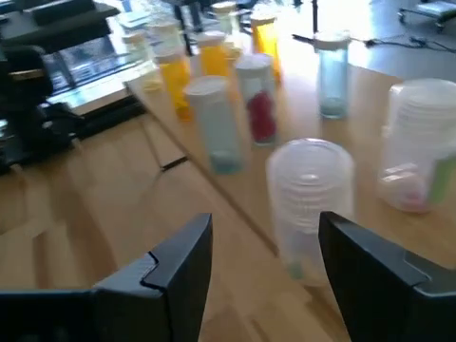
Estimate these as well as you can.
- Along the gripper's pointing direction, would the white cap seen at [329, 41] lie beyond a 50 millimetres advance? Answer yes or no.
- yes
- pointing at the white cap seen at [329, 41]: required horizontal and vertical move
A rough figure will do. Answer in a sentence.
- In the plane at right angles to the fingers, the tool must move to align with the white cap seen at [329, 41] by 49 millimetres to the right and 65 millimetres up.
